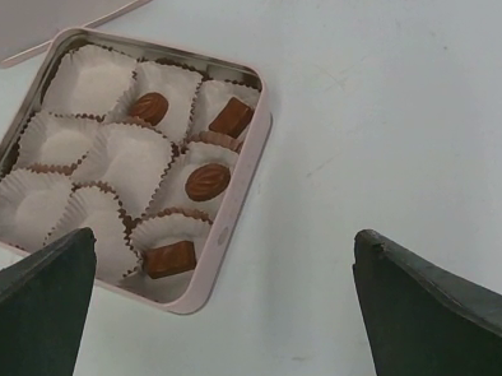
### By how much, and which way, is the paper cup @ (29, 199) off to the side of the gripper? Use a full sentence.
Laterally, the paper cup @ (29, 199) lies away from the gripper tips by 15.8 centimeters to the left.

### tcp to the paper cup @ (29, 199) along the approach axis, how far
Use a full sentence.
Along the gripper's pointing direction, the paper cup @ (29, 199) lies ahead of the fingertips by 16.2 centimeters.

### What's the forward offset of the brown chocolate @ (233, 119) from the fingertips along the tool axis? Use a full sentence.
Counting only the direction the gripper points, the brown chocolate @ (233, 119) is ahead of the jaw tips by 19.7 centimeters.

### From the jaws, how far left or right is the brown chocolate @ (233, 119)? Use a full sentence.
Lining my fingers up with the brown chocolate @ (233, 119) takes a sideways move of 0.7 centimeters to the right.

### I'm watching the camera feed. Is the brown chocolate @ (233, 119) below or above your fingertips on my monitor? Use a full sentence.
In the frame, the brown chocolate @ (233, 119) is above the fingertips.

